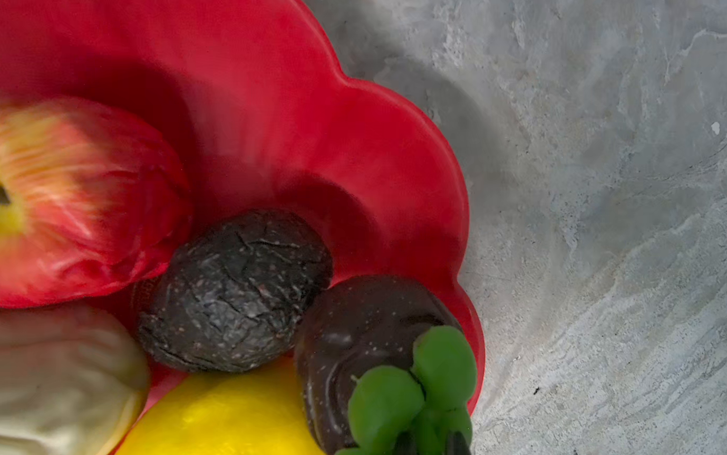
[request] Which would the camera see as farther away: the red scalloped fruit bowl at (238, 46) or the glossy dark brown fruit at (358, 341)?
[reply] red scalloped fruit bowl
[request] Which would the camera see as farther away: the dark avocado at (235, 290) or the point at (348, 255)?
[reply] point at (348, 255)
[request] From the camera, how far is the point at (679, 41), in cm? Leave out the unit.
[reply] 21
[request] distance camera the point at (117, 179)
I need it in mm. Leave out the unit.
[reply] 126
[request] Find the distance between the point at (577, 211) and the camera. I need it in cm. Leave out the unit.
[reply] 21
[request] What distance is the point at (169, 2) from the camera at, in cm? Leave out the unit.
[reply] 14
